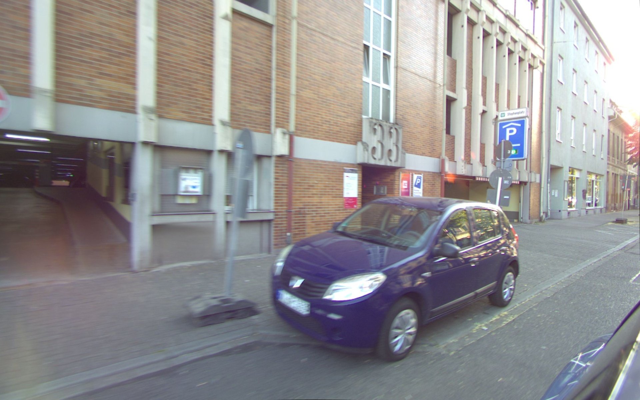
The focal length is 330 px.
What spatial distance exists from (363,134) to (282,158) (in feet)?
8.78

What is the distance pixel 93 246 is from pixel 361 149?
247 inches

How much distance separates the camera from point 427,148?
10801 millimetres

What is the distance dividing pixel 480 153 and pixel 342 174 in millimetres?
7652

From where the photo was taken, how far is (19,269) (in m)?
5.26

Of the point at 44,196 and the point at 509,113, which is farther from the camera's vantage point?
the point at 509,113

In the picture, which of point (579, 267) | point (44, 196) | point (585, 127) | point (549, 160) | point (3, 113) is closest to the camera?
point (3, 113)

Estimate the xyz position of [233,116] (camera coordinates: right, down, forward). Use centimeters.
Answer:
(-165, -154, 663)

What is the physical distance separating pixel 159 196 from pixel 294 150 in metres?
2.95

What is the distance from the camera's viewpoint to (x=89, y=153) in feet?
40.7

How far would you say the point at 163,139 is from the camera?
5.72 metres

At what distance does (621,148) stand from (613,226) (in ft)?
79.2

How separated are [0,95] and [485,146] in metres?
14.8

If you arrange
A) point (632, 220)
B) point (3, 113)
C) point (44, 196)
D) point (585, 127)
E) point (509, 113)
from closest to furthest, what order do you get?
1. point (3, 113)
2. point (44, 196)
3. point (509, 113)
4. point (632, 220)
5. point (585, 127)

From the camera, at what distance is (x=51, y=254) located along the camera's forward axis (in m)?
6.04

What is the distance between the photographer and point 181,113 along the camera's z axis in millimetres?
5996

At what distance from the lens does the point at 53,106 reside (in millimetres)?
4509

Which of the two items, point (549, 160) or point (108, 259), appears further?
point (549, 160)

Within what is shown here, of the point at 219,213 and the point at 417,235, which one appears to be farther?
the point at 219,213

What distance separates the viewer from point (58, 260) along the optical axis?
5.75 meters

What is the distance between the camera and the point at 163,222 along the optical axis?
18.7ft

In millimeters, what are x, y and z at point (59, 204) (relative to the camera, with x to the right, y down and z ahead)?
(-8179, 256, 10553)

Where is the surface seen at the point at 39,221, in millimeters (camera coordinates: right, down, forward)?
(-6839, 607, 8182)
